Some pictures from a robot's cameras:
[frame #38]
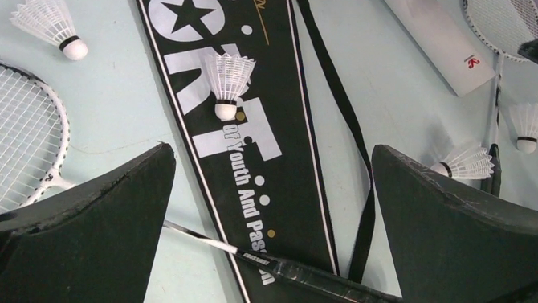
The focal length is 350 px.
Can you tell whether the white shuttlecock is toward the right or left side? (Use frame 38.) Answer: Left
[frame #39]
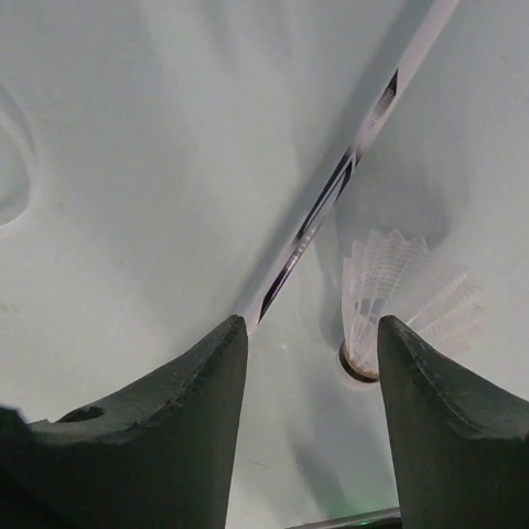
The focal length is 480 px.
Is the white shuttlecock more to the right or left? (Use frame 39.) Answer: Right
